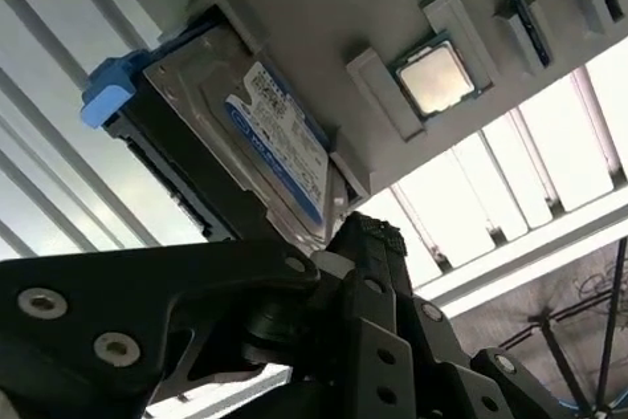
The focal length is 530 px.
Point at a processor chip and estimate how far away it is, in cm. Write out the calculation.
Position in the image: (435, 80)
Opposite edges: (419, 52), (452, 105)
Apparent span = √((452 − 419)² + (105 − 52)²) = 62 px
Physical span ≈ 3.3 cm
Depth = focal length × physical span ÷ apparent span = 530 × 3.3 ÷ 62 = 28.2 cm
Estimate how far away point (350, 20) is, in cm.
27.1
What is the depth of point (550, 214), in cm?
33.8
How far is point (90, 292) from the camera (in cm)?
7.9
